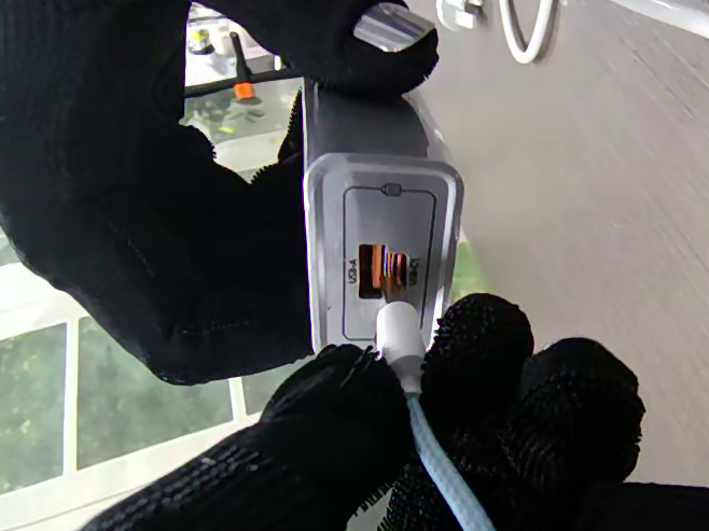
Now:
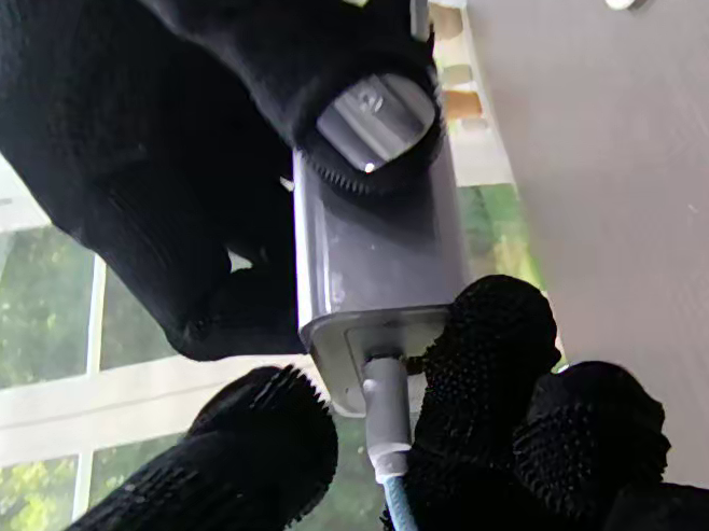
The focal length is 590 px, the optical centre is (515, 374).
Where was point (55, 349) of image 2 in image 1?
[31, 454]
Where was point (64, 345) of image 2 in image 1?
[39, 449]
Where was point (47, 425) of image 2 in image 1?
[26, 530]
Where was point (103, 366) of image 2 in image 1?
[80, 465]
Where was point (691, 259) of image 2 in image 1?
[623, 270]
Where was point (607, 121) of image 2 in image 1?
[535, 162]
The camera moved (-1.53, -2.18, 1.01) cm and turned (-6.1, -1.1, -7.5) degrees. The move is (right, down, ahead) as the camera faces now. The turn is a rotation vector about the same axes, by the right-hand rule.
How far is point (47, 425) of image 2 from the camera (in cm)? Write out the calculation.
Same point in image 1: (26, 530)
Lens distortion: small
With the camera's turn undone = (26, 530) rotated by (6.1, 1.1, 7.5) degrees = (41, 401)
Disparity in y = 401 - 425 = -24 px
Pixels from centre = 401 - 374 = 27 px
Depth = (focal length * move down - pixels from centre * move ahead) / disparity = (590 * (-2.18) - 27 * 1.01) / (-24) = (-1286.2 - 27.27) / (-24) = -1313.47 / (-24) = 54.7 cm
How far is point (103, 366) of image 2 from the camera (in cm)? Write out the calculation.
Same point in image 1: (80, 465)
Lens distortion: small
With the camera's turn undone = (80, 465) rotated by (6.1, 1.1, 7.5) degrees = (96, 345)
Disparity in y = 345 - 366 = -21 px
Pixels from centre = 345 - 374 = -29 px
Depth = (focal length * move down - pixels from centre * move ahead) / disparity = (590 * (-2.18) - (-29) * 1.01) / (-21) = (-1286.2 - (-29.29)) / (-21) = -1256.91 / (-21) = 59.9 cm
